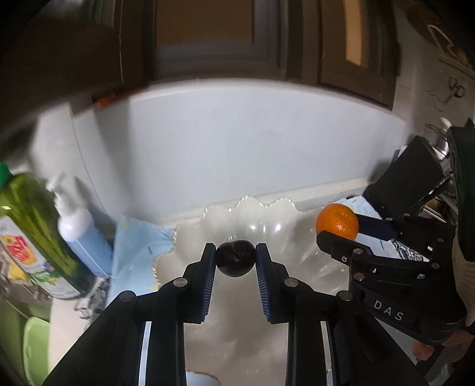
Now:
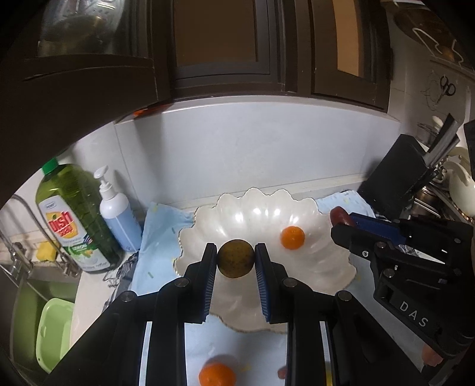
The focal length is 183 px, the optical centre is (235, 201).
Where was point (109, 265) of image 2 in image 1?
[79, 293]
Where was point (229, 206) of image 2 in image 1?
[218, 220]
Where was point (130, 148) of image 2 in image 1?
[90, 148]
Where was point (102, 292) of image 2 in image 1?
[75, 323]
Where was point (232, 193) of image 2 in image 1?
[221, 203]
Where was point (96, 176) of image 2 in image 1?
[49, 187]
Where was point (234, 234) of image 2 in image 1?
hidden
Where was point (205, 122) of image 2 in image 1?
[187, 111]
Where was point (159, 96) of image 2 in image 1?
[126, 76]
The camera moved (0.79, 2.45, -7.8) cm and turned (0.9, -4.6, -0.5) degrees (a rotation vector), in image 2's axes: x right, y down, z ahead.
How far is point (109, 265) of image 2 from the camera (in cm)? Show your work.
In image 1: (79, 293)
Lens distortion: too large to triangulate
Depth ~ 28.2 cm
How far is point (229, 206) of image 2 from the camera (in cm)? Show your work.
In image 1: (218, 220)
Lens distortion: small
Corrected for the turn = (218, 220) rotated by (-0.9, 4.6, 0.5) degrees = (233, 223)
Parallax in y = 223 - 206 = 17 px
Pixels from centre = 223 - 201 = 22 px
Depth = (focal length * move down - pixels from centre * move ahead) / parallax = (183 * 2.45 - 22 * (-7.8)) / 17 = (448.35 - (-171.6)) / 17 = 619.95 / 17 = 36.5 cm
